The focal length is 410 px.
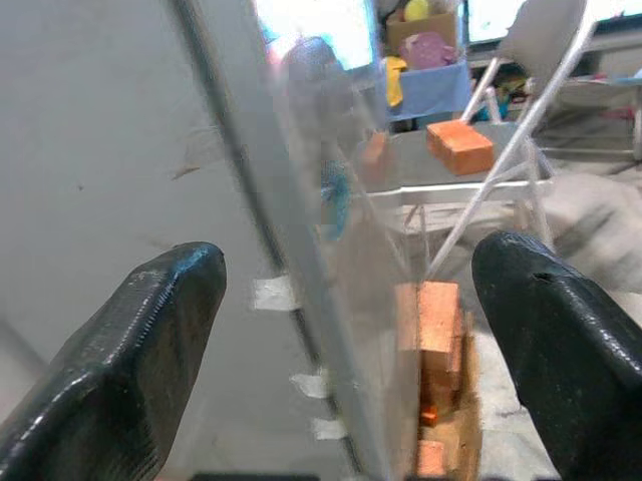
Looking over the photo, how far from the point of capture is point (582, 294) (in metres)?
0.068

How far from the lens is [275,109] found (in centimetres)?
25.3

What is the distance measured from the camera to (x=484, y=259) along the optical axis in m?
0.097

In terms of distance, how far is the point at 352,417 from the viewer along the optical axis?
419 millimetres

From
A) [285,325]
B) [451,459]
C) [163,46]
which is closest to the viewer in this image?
[163,46]

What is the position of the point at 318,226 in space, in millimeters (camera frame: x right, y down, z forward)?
(-5, -9, 311)

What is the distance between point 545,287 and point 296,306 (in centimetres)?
27.9

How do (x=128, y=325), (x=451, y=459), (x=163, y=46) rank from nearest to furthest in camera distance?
(x=128, y=325) → (x=163, y=46) → (x=451, y=459)

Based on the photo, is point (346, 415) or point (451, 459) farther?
point (451, 459)

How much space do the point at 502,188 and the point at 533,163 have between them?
0.080 meters

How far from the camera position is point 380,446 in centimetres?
46.2

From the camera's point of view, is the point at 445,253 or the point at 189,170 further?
the point at 445,253

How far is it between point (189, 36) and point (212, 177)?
0.296 ft

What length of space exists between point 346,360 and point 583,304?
324 millimetres

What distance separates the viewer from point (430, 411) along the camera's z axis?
873 mm

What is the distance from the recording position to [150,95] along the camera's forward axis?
26.0cm

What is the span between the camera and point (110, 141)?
289 millimetres

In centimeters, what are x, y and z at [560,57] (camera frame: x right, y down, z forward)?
(42.9, -33.1, 74.6)

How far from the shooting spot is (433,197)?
931 millimetres

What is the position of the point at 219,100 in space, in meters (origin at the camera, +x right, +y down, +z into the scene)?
(-0.065, -0.085, 0.250)

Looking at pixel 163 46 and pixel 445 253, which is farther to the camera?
pixel 445 253

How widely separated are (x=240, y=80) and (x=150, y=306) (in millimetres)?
207
